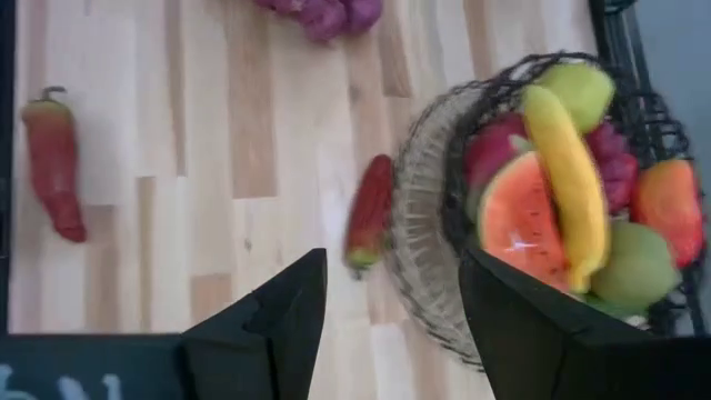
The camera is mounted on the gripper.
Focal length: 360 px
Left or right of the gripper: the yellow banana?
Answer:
right
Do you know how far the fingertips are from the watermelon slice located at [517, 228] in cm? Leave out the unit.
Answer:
25.3
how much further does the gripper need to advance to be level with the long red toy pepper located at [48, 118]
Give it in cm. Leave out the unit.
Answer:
22.5
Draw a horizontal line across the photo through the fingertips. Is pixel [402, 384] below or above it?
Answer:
below
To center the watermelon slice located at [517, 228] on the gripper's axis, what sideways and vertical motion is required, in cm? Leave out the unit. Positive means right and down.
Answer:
13.3, 8.0
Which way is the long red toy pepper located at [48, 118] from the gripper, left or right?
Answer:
left
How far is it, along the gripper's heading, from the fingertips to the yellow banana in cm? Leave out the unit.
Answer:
20.7
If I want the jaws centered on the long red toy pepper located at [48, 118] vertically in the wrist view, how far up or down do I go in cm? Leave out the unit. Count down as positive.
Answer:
-1.4
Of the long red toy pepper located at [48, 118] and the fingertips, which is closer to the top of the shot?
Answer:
the long red toy pepper located at [48, 118]
